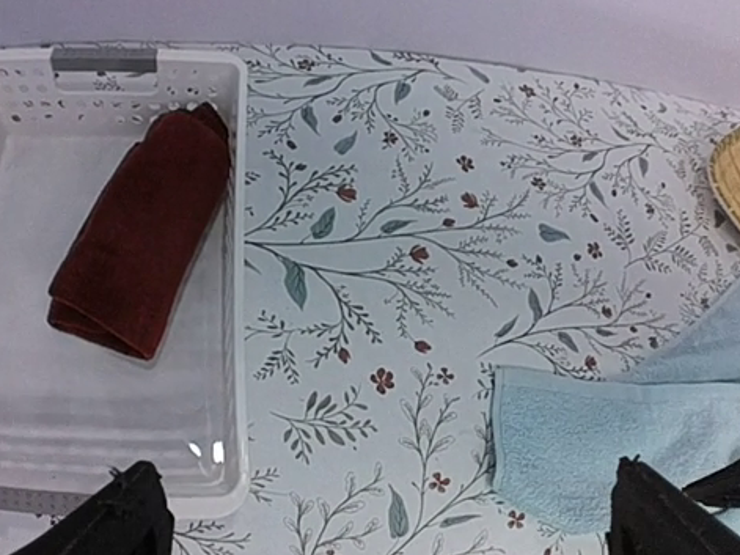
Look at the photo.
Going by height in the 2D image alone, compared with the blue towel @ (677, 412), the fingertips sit lower.
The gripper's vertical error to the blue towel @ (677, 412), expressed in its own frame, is 23 centimetres down.
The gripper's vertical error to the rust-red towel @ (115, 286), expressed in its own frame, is 6 centimetres down.
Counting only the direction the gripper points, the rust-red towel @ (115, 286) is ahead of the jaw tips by 18 centimetres.
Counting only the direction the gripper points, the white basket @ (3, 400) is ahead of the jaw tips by 13 centimetres.
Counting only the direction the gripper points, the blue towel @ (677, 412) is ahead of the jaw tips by 23 centimetres.
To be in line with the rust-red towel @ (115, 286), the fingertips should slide 16 centimetres left.
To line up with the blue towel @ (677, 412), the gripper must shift right.
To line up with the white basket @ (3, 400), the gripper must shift left.
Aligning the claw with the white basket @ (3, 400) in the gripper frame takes 25 centimetres left and 13 centimetres down.
